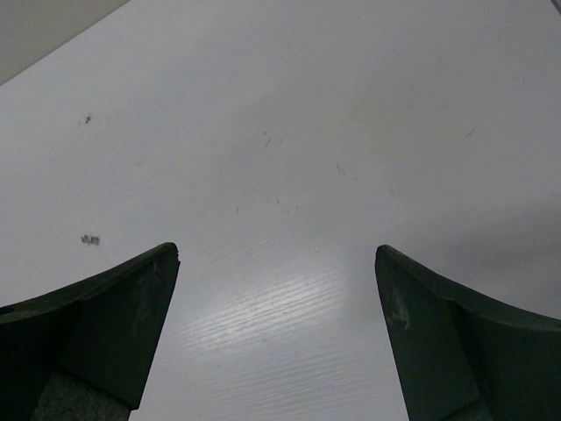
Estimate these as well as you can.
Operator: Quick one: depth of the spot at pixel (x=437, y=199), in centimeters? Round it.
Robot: 31 centimeters
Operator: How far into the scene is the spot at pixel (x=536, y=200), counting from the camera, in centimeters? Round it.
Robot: 29 centimeters
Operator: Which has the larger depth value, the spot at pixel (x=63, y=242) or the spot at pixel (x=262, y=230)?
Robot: The spot at pixel (x=63, y=242)
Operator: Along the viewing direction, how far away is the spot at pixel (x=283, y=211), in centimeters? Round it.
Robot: 35 centimeters
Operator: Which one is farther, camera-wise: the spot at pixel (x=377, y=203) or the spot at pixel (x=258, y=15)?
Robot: The spot at pixel (x=258, y=15)
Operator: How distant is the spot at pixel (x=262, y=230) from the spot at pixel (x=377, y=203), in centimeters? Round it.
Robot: 12 centimeters
